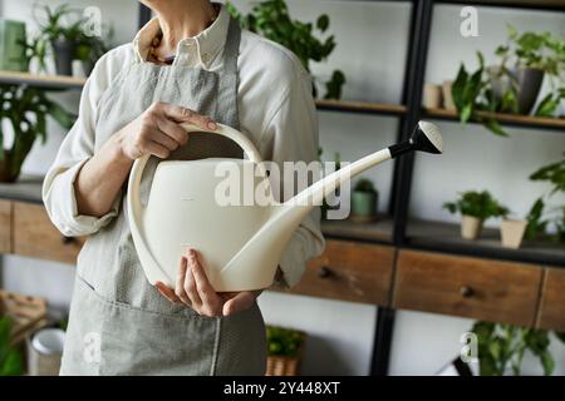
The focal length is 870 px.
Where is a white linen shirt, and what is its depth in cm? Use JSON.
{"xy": [259, 119], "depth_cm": 153.6}
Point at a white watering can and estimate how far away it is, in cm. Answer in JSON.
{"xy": [232, 227], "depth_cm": 142.1}
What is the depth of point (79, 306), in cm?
172.7
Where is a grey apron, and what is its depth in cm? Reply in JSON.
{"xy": [113, 261], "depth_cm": 163.0}
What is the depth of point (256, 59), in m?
1.541
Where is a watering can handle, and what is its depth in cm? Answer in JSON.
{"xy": [137, 182], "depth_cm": 143.4}
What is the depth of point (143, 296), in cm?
163.0
